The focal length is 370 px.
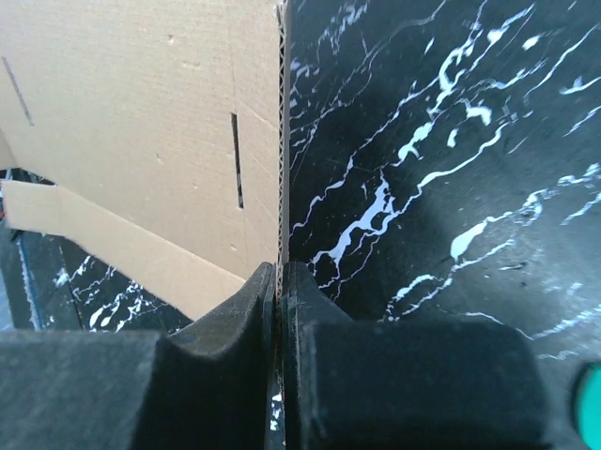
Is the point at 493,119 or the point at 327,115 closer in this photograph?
the point at 493,119

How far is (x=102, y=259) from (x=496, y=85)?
1.234ft

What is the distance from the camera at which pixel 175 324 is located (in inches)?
12.66

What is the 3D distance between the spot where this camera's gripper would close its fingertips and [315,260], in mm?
114

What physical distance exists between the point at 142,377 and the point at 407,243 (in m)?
0.21

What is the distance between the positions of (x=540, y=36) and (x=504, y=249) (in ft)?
0.41

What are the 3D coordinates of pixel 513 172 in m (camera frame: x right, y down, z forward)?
(0.120, -0.032, 0.207)

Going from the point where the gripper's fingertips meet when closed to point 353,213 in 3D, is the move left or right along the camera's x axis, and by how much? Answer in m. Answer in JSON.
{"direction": "right", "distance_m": 0.044}

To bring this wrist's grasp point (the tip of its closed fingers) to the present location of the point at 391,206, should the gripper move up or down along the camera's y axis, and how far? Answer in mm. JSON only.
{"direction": "up", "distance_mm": 31}

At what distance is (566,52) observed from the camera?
0.20 m

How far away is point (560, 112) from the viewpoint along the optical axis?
0.656ft

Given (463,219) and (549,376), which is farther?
(463,219)

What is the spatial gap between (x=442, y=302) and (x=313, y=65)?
7.98 inches

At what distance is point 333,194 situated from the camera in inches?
10.36

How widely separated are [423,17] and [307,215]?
0.518 feet

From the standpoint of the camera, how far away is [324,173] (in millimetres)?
270

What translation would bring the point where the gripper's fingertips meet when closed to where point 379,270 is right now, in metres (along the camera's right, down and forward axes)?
(0.058, 0.010, 0.087)

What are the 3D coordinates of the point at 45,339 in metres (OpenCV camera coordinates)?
(-0.023, 0.010, 0.032)

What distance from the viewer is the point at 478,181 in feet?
0.71

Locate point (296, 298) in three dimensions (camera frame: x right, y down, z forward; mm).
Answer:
(-1, 19, 99)

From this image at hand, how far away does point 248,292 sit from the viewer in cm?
10.5

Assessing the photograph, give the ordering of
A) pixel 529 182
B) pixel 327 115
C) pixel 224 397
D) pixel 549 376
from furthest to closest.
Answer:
pixel 327 115
pixel 529 182
pixel 224 397
pixel 549 376

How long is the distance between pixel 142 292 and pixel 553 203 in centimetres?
33.4

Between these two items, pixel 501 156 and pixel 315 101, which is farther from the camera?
pixel 315 101

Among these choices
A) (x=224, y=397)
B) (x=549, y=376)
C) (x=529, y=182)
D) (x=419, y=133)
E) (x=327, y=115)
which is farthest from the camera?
(x=327, y=115)

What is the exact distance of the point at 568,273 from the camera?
186 mm

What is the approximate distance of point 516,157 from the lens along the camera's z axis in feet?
0.68
